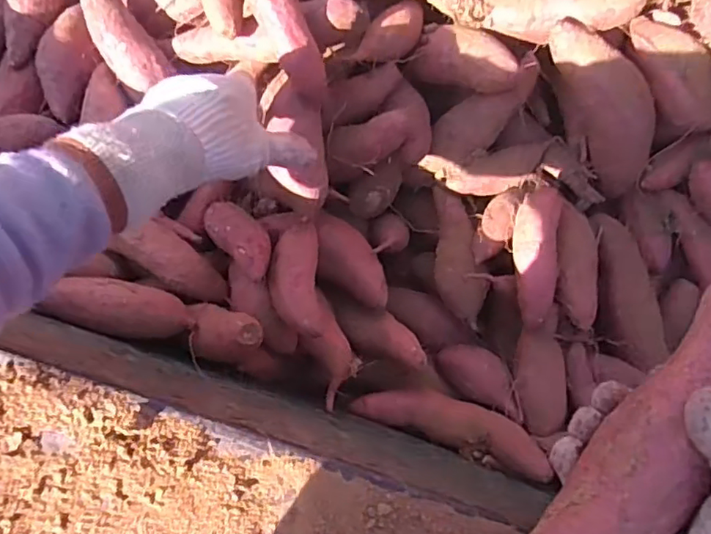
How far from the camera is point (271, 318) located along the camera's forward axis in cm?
48.5

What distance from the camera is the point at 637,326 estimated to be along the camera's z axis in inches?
20.33

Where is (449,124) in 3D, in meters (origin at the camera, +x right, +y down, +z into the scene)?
(0.092, -0.139, 0.545)

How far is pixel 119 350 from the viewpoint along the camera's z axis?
43.4cm

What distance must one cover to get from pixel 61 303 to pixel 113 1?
27.6 cm

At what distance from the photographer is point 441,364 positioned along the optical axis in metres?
0.540

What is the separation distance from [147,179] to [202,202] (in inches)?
9.23

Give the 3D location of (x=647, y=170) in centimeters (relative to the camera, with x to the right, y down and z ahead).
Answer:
(28.5, -9.4, 53.7)

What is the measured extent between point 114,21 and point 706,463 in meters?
0.552

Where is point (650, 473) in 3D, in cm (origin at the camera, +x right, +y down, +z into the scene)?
(14.4, 10.0, 27.3)

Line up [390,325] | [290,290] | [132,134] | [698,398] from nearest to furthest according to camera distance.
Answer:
1. [698,398]
2. [132,134]
3. [290,290]
4. [390,325]

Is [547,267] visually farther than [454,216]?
No

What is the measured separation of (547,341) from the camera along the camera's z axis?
1.674ft

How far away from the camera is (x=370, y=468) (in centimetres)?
35.1

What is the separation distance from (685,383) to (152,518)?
0.977 ft

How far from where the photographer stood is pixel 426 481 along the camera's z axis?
370 mm

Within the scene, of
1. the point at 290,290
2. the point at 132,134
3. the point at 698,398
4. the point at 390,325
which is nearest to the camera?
the point at 698,398

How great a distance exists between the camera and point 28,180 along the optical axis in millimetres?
280

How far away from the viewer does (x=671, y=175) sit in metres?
0.530

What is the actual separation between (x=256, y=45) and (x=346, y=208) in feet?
0.573

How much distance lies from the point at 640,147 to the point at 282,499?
43.6 centimetres

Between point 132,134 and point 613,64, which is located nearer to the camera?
point 132,134

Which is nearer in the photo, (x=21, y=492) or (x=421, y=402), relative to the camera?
(x=21, y=492)
